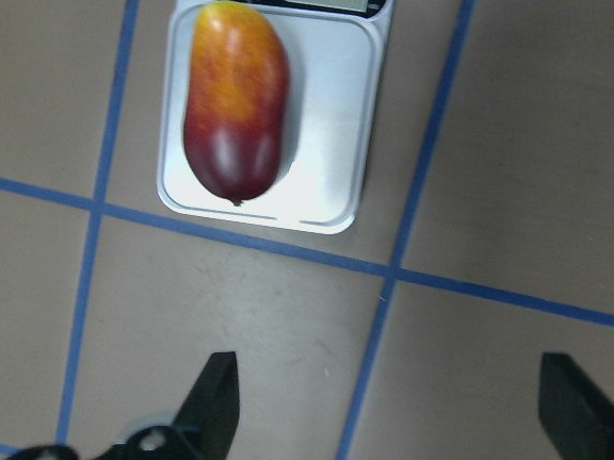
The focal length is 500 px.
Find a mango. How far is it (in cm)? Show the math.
Position in the image: (239, 81)
Edge pixels: (226, 198), (246, 4)
Span in pixels = √((246 − 226)² + (198 − 4)²) = 195 px
Real span ≈ 12.2 cm
Distance = focal length × real span / span in pixels = 500 × 12.2 / 195 = 31.3 cm
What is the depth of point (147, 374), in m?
0.41
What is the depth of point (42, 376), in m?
0.42
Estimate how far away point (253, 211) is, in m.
0.37
